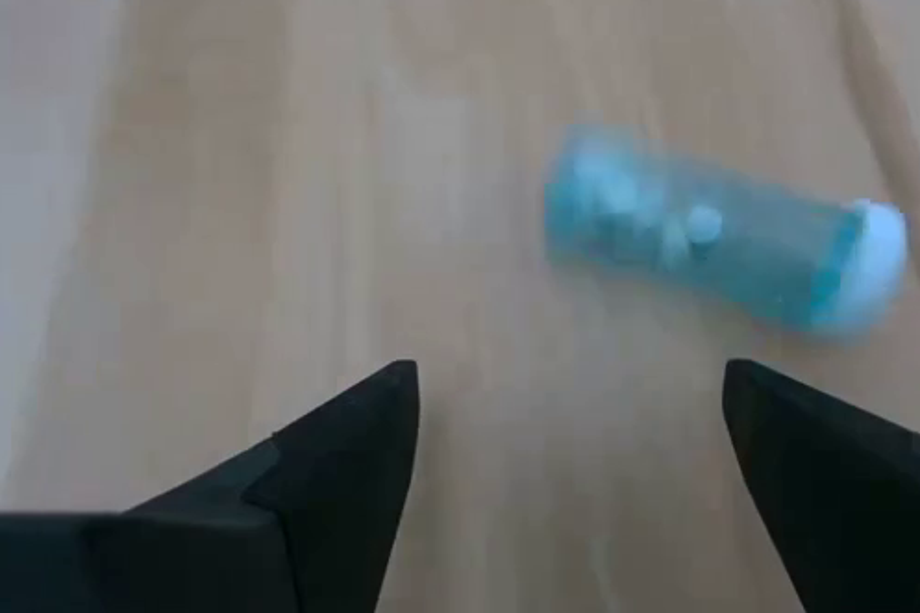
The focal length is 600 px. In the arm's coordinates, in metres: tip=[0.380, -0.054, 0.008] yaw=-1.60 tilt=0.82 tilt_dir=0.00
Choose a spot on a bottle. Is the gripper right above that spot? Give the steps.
Bottle: at (648, 212)
Spot straight below the gripper: (571, 411)
Gap right in the picture ≈ 0.019 m
Gap up in the picture ≈ 0.044 m
Picture right, in the arm's axes = (cos(yaw), sin(yaw)) = (cos(-1.60), sin(-1.60)) = (-0.029, -1.000)
Picture up, in the arm's axes = (-sin(yaw), cos(yaw)) = (1.000, -0.029)
Move = gap right × picture right + gap up × picture up = 0.019 × (-0.029, -1.000) + 0.044 × (1.000, -0.029) = (0.043, -0.020) m
Target = tip + move = (0.380, -0.054) + (0.043, -0.020) = (0.423, -0.074) m
Distance to move = √(0.043² + (-0.020)²) = 0.047 m
Lined up (within 0.02 m)? 0.047 ≥ 0.02, so no
